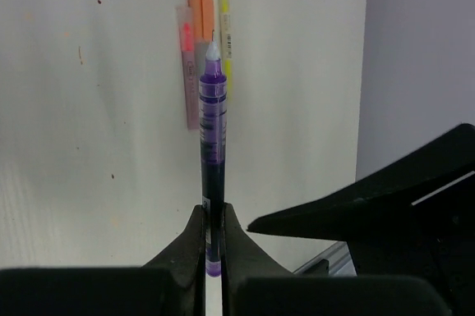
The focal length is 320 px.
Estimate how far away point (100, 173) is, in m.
0.264
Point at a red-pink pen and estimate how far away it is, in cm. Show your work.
Position in the image: (183, 11)
Opposite edges: (184, 6), (194, 129)
Size in the image = sqrt((194 - 184)**2 + (129 - 6)**2) = 123 px
True size ~ 11.7 cm
Depth = focal length * true size / size in the image = 320 * 11.7 / 123 = 30.4 cm
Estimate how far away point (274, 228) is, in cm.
18.4
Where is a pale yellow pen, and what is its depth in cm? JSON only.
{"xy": [223, 24], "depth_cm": 34.1}
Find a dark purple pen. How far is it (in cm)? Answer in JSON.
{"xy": [213, 81], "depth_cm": 10.3}
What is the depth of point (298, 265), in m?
0.542
